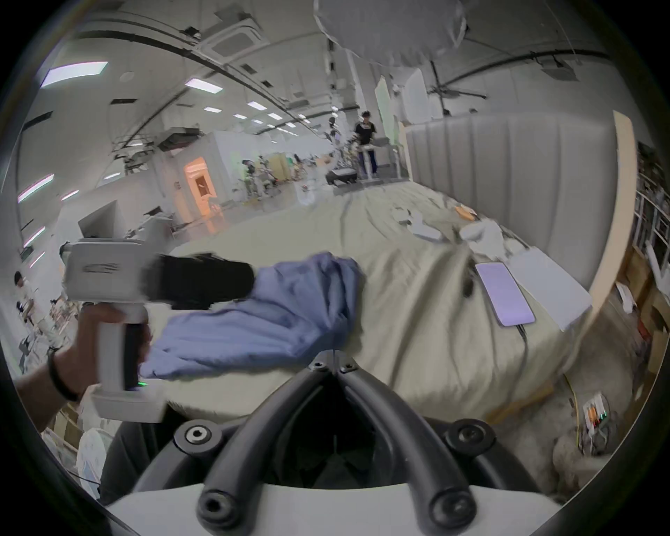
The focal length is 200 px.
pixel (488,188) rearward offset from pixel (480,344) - 24.3 centimeters
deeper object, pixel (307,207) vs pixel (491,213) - Pixel (307,207)
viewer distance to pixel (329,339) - 29.7 centimeters
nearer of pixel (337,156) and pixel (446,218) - Pixel (446,218)
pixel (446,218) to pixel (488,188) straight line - 18.1 centimeters
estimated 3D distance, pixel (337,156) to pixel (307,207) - 338.0 centimeters
